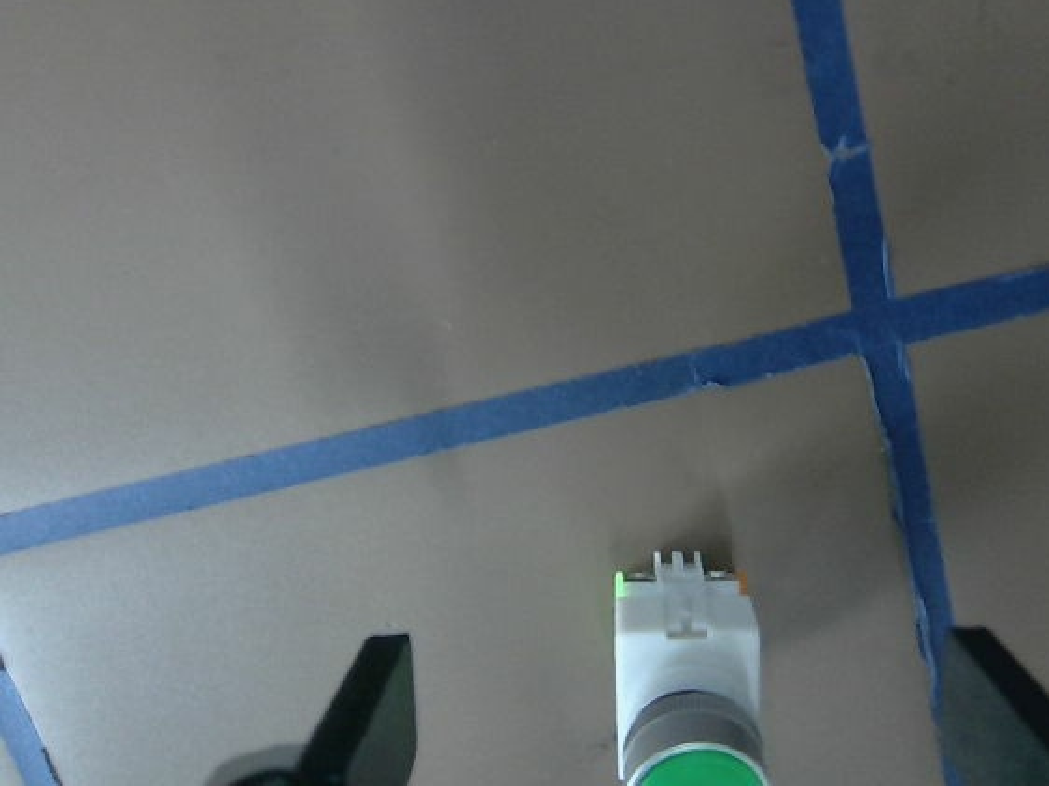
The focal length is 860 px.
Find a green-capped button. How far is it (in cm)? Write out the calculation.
Location: (685, 686)
Opposite edges: (615, 671), (761, 666)
Size in pixels = √((761 - 615)² + (671 - 666)²) = 146 px
Physical size ≈ 3.0 cm
Distance = focal length · physical size / size in pixels = 860 · 3.0 / 146 = 17.7 cm
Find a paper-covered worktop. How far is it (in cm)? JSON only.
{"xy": [372, 170], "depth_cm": 19.0}
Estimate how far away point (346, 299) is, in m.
0.197
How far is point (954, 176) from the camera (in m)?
0.187
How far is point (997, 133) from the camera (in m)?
0.185
